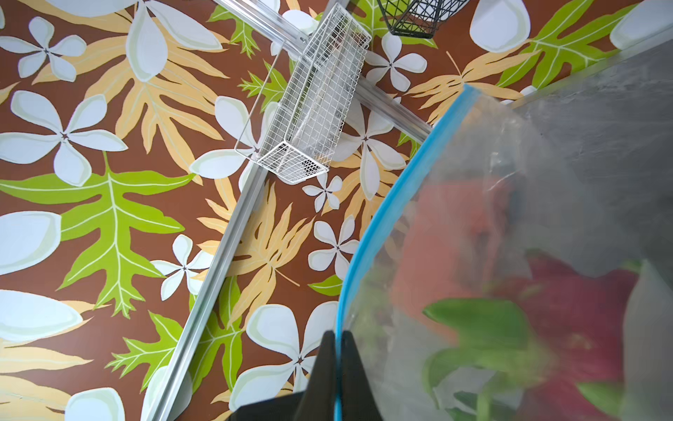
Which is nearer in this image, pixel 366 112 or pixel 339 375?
pixel 339 375

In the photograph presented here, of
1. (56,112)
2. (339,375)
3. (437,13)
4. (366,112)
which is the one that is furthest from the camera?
(366,112)

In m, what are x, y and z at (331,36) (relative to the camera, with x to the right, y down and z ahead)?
(-0.007, -0.311, 0.454)

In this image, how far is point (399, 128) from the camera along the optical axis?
0.66 metres

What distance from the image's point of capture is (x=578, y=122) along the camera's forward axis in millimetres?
366

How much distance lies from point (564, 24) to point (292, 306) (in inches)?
25.60

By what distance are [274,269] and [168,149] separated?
0.28m

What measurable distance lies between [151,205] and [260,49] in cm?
36.8

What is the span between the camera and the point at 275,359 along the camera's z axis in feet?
1.54

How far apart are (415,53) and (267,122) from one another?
336 mm

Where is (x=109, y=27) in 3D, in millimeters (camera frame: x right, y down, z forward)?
(-387, -291, 402)

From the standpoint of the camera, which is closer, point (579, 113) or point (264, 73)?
point (579, 113)

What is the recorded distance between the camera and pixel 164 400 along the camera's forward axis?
0.37 metres

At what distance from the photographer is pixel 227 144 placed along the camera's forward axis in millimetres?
465

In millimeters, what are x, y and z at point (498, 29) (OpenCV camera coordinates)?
(277, -286, 399)

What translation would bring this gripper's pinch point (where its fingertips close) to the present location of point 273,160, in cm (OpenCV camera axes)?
(-10.9, -13.2, 32.1)

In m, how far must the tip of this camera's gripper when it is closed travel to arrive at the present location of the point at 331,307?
0.46

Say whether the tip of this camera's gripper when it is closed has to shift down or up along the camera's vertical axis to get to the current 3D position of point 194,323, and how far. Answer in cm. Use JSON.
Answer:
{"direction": "down", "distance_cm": 12.5}

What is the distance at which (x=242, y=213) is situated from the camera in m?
0.44

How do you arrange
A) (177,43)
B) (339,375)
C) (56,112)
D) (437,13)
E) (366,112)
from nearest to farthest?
1. (339,375)
2. (437,13)
3. (56,112)
4. (177,43)
5. (366,112)

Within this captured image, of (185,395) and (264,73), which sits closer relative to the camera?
(185,395)

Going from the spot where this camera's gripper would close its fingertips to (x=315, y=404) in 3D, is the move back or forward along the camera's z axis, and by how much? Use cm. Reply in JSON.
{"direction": "back", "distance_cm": 3.5}

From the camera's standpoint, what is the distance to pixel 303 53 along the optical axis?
51.2 cm

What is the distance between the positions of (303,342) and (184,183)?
1.231 ft

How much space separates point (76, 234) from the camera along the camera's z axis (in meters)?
0.36

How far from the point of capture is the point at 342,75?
399 millimetres

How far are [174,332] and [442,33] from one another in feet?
2.25
